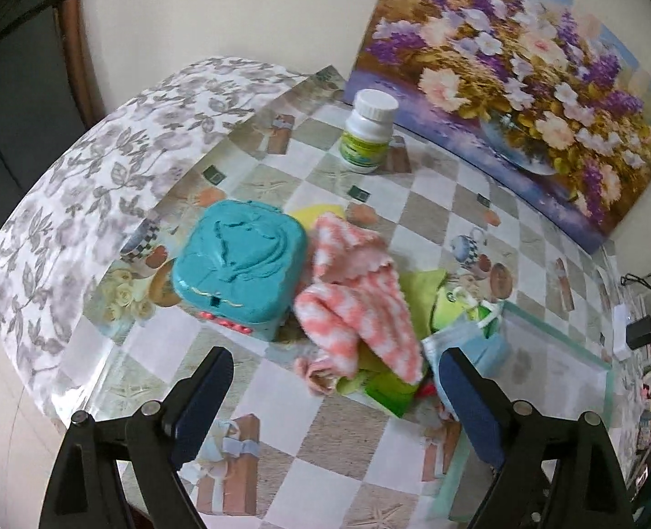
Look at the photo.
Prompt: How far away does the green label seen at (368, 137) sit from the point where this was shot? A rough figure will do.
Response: Looks like 12 inches.

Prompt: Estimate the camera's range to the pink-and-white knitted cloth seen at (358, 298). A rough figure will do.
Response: Depth: 7 inches.

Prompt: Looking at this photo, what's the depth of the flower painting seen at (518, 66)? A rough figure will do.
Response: Roughly 11 inches.

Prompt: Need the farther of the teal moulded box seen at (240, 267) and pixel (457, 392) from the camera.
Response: The more distant is the teal moulded box seen at (240, 267).

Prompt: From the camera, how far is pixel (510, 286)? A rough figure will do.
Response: Somewhere near 12 inches.

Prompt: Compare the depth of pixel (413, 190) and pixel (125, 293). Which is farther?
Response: I think pixel (413, 190).

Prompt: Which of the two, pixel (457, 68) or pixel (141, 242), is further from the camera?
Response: That's pixel (457, 68).

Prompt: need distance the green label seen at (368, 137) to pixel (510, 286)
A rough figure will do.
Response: Just about 10 inches.

